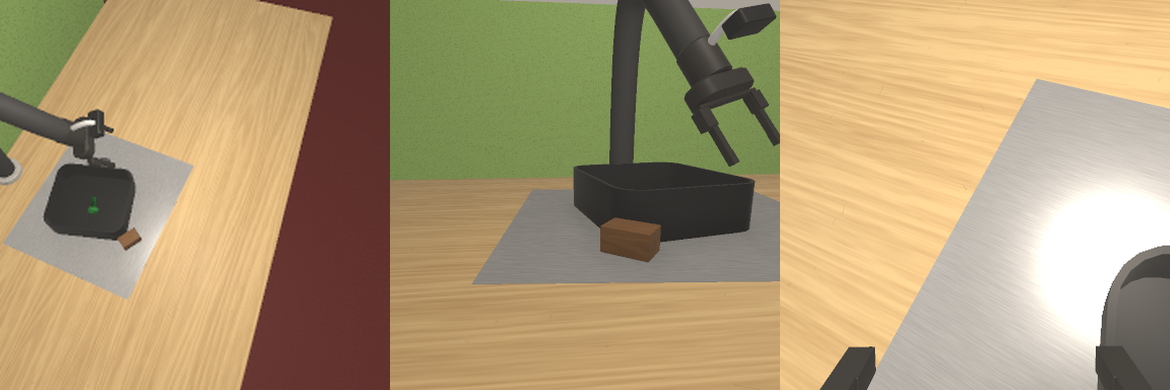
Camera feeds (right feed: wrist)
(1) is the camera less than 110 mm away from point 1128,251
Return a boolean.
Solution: false
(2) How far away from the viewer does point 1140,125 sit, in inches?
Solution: 11.2
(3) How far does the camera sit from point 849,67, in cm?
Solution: 41.9
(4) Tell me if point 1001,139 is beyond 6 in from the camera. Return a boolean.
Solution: true
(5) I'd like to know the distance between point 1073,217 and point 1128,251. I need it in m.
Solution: 0.046
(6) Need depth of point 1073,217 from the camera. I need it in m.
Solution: 0.270
